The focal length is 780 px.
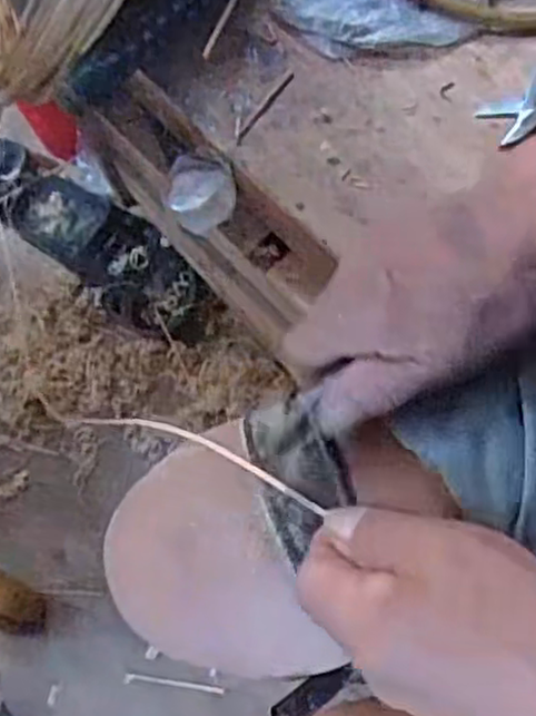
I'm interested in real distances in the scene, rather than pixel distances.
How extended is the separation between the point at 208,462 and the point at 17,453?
1.675ft

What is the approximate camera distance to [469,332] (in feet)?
0.96

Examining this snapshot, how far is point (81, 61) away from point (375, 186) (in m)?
0.24

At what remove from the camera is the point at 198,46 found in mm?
569

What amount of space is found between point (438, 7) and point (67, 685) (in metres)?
0.66

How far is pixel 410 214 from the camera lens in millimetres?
516

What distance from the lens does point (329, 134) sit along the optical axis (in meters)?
0.55

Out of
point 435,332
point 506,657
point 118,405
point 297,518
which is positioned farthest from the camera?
point 118,405

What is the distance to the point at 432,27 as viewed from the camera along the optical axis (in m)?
0.56

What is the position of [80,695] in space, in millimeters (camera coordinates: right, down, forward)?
(-166, 299, 732)

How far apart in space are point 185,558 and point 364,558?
0.272ft

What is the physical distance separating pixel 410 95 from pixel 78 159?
0.45 metres

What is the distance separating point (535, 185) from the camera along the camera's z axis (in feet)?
0.98

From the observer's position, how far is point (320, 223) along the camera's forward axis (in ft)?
1.72

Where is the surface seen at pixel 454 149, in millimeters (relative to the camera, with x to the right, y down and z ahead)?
(134, -149, 541)

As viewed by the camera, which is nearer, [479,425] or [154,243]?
[479,425]

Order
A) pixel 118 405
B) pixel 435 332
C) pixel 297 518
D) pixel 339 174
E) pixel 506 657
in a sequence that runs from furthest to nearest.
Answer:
pixel 118 405, pixel 339 174, pixel 297 518, pixel 435 332, pixel 506 657

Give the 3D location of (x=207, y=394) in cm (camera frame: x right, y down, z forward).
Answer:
(-5.9, 3.5, 78.0)

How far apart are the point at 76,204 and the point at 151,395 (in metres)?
0.24

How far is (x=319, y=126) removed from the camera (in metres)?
0.55

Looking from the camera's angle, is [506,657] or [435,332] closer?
[506,657]

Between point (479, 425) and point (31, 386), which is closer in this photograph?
point (479, 425)

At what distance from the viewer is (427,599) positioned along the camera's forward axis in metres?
0.26
